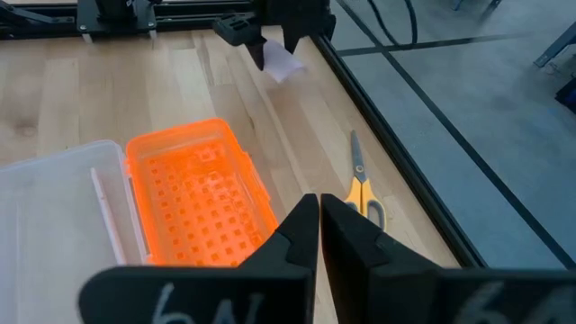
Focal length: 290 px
Input: From the camera's perspective, should a hand pushing the orange lid seen at column 207, row 215 sideways toward the gripper start on its right or left side?
Output: left
Input: Pushing the yellow-handled scissors seen at column 361, row 201 away from the orange lid seen at column 207, row 215: right or left, camera view?
Output: right
